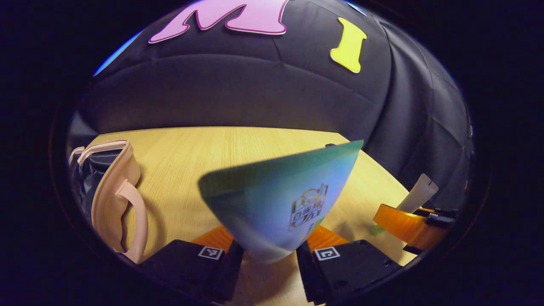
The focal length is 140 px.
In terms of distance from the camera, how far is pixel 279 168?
0.038 meters

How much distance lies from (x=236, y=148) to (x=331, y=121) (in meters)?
0.366

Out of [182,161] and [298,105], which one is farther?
[298,105]

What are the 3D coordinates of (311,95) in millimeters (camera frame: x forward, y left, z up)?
(367, -126, 211)

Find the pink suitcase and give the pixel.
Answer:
(111, 191)

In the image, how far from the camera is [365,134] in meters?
0.561

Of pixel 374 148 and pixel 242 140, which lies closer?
pixel 242 140

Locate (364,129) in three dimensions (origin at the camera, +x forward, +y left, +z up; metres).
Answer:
(0.537, -0.458, 0.146)

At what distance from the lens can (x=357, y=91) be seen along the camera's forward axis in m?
0.388

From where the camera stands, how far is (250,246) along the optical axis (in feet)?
0.202

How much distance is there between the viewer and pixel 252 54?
0.250 meters

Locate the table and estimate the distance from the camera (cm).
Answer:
[204,148], 28.4 cm

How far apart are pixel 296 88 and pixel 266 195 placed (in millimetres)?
389

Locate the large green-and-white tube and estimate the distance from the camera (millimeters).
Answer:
[280, 204], 44 millimeters

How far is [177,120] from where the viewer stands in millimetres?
307

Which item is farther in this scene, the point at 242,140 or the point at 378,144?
the point at 378,144

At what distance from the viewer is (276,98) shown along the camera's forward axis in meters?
0.352

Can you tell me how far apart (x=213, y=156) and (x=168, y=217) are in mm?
168

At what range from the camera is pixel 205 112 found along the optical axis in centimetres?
32.3

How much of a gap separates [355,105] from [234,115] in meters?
0.458
